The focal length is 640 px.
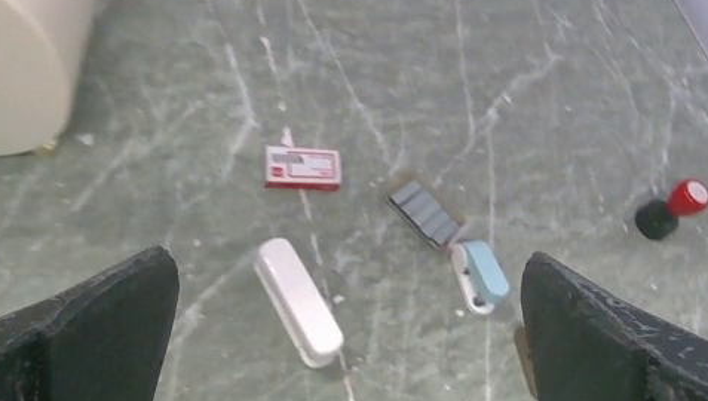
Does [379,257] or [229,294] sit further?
[379,257]

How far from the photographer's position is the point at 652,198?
70.5 cm

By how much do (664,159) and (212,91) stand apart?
51.7 centimetres

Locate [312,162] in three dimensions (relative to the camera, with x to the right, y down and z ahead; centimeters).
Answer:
(-3.8, -3.5, 59.4)

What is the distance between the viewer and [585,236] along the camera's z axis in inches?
25.81

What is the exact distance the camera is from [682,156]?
2.451 ft

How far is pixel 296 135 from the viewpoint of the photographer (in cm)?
62.0

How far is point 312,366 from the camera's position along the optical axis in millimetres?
519

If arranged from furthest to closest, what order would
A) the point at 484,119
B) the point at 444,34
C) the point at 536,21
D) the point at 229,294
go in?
1. the point at 536,21
2. the point at 444,34
3. the point at 484,119
4. the point at 229,294

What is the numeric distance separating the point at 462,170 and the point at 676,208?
0.220 meters

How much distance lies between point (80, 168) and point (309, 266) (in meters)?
0.211

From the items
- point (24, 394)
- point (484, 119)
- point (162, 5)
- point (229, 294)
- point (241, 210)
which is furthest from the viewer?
point (484, 119)

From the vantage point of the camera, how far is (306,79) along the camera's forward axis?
65.6 centimetres

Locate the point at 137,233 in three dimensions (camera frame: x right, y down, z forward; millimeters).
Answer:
(-179, 27, 536)

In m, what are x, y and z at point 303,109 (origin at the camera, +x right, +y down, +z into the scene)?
(-0.049, -0.091, 0.638)

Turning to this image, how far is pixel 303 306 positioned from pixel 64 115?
225mm

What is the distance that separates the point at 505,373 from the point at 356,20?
0.405 metres

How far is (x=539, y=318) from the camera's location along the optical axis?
132 mm

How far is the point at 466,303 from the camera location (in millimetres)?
585

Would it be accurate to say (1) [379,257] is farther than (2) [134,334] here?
Yes

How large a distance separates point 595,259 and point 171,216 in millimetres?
415

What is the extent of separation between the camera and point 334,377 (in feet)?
1.718

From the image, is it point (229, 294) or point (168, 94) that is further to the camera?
point (168, 94)
